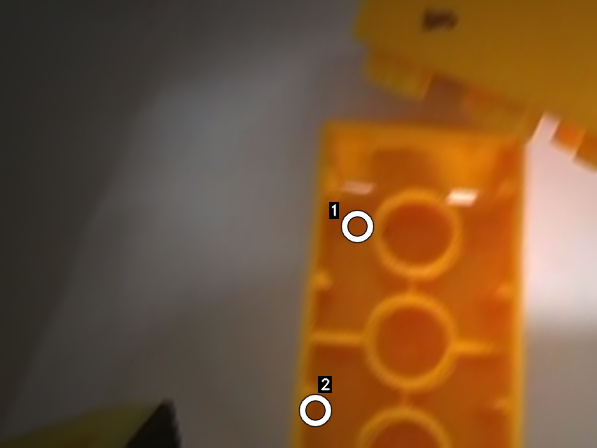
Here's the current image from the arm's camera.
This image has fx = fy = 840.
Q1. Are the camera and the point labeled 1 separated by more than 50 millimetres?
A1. yes

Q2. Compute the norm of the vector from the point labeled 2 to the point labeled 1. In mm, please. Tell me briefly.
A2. Going straight from the point labeled 2 to the point labeled 1 covers 27 millimetres.

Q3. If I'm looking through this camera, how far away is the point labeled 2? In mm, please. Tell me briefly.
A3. The point labeled 2 lies at roughly 124 millimetres from the camera.

